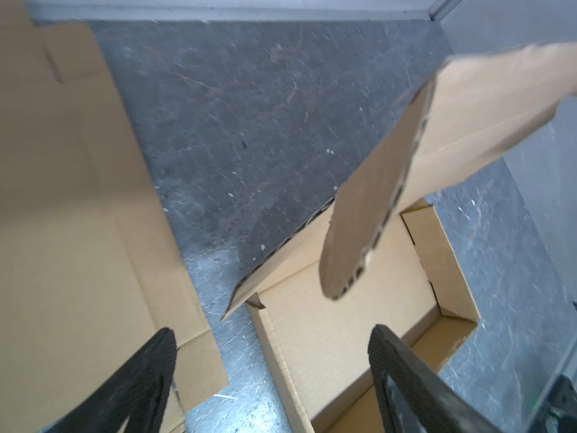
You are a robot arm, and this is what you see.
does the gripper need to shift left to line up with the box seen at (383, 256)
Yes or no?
no
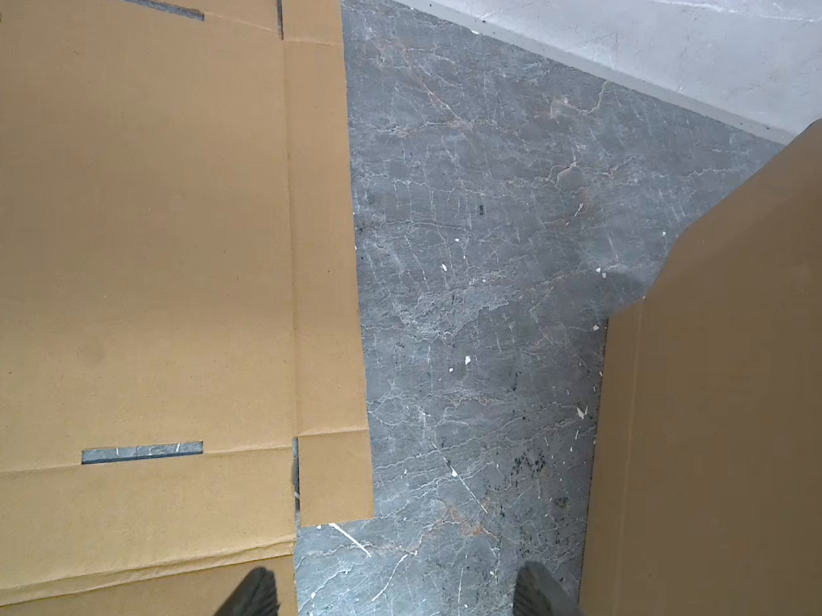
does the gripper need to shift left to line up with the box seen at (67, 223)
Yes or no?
yes
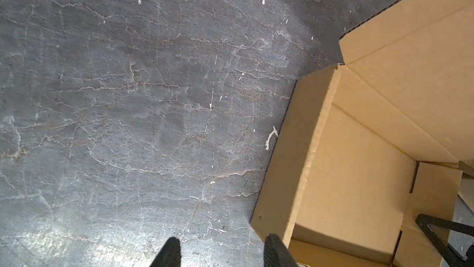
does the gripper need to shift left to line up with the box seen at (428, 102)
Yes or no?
no
